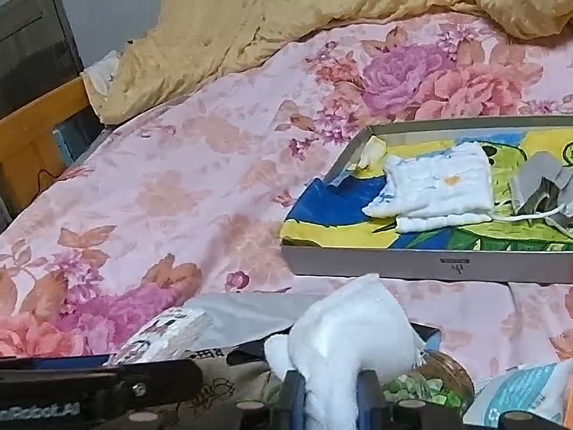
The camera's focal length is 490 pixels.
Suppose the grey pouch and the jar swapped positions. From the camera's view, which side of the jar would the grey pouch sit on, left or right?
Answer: left
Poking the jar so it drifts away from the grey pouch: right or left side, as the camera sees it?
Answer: right
